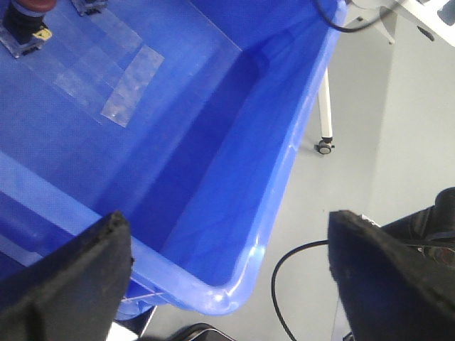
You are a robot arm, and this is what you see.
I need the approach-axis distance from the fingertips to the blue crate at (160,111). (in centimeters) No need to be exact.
33
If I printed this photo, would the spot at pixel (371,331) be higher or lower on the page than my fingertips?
lower
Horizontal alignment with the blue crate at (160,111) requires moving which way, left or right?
left
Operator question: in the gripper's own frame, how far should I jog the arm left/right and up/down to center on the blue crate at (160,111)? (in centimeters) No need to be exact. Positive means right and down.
[-8, 3]
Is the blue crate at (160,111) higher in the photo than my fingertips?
yes
